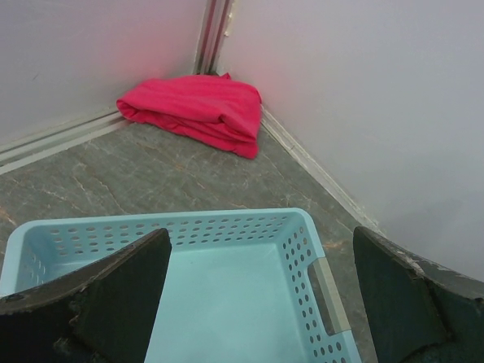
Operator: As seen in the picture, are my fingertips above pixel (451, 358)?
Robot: Yes.
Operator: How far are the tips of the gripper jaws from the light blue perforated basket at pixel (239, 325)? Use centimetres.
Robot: 25.4 centimetres.
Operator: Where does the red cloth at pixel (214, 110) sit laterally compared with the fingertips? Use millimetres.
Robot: Left 69 millimetres.
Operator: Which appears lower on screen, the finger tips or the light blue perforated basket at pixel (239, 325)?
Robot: The light blue perforated basket at pixel (239, 325).
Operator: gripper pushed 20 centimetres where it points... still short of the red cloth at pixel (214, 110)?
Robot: Yes.
